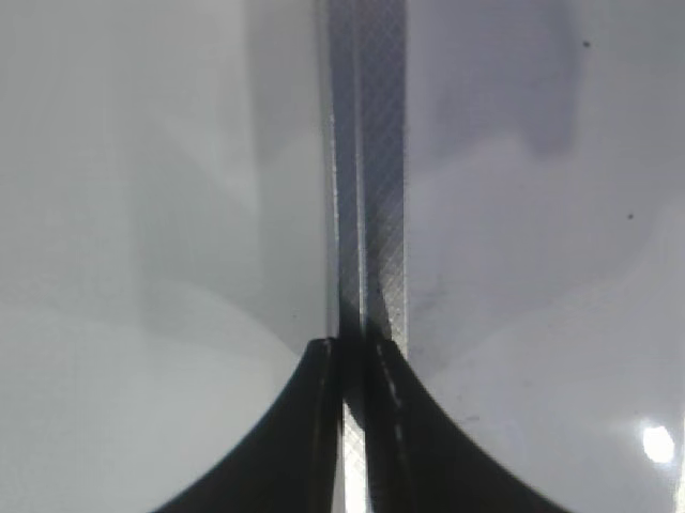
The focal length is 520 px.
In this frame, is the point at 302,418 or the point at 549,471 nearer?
the point at 302,418

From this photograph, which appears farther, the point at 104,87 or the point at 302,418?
the point at 104,87

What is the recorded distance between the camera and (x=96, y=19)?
4.30 inches

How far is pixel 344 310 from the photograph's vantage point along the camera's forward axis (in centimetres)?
11.5

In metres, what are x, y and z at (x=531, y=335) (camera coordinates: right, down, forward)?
(0.043, 0.022, 0.121)

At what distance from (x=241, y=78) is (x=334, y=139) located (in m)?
0.025

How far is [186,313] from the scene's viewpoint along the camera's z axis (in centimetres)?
12.5

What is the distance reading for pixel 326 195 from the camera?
0.113 m

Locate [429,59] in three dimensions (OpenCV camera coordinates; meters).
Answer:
(0.017, -0.036, 0.105)

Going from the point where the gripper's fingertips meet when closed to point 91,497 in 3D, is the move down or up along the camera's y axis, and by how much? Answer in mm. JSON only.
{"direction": "down", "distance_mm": 29}

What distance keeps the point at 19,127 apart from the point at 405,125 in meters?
0.081

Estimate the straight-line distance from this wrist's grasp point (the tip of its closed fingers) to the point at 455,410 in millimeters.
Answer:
24

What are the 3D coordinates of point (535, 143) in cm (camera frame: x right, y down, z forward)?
(4.1, -2.0, 11.3)

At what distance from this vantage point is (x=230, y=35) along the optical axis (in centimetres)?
11.3

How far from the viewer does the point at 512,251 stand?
11.7cm

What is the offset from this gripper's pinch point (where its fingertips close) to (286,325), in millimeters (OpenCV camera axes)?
(-17, -14, 9)

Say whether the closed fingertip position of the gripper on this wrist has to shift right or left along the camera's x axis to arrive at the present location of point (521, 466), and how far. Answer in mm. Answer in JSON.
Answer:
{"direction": "right", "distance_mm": 40}

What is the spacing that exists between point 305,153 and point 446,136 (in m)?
0.030

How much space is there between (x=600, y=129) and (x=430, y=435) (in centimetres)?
8.3

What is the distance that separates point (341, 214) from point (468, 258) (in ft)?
0.097

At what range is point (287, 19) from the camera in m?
0.113

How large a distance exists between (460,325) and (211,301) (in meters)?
0.058

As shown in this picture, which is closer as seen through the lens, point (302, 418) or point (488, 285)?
point (302, 418)

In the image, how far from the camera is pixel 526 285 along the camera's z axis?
0.119 meters

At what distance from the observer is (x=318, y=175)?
0.369 ft
